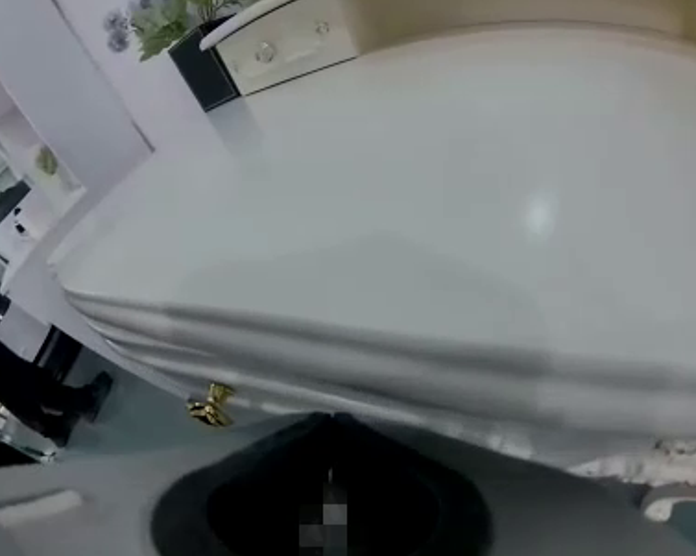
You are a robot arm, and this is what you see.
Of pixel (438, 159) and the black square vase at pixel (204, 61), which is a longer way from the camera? the black square vase at pixel (204, 61)
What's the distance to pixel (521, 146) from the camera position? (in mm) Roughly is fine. 95 millimetres
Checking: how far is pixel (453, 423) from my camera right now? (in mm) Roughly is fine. 75 millimetres
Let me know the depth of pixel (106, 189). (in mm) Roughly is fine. 663 millimetres
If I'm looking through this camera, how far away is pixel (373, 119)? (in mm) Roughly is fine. 131 millimetres
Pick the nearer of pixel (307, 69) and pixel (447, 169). pixel (447, 169)
